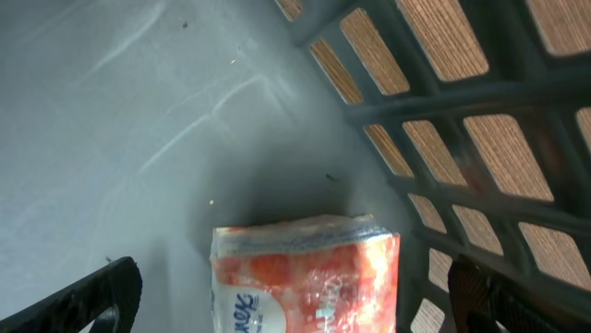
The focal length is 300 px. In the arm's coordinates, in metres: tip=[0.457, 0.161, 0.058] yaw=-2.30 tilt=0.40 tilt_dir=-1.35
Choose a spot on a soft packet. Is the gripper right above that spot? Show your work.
Soft packet: at (305, 272)
Going straight down, the gripper lands at: (289, 266)
Error right in the image ~ 0.005 m
Error up in the image ~ -0.002 m
Image right, in the arm's axes = (cos(yaw), sin(yaw)) = (cos(-2.30), sin(-2.30)) = (-0.666, -0.746)
Image up, in the arm's axes = (-sin(yaw), cos(yaw)) = (0.746, -0.666)
Move = error right * image right + error up * image up = 0.005 * (-0.666, -0.746) + (-0.002) * (0.746, -0.666) = (-0.005, -0.002) m
New position = tip + move = (0.457, 0.161) + (-0.005, -0.002) = (0.452, 0.159) m
Length of the move = sqrt((-0.005)**2 + (-0.002)**2) = 0.005 m
Lined up (within 0.02 m)? 0.005 < 0.02, so yes
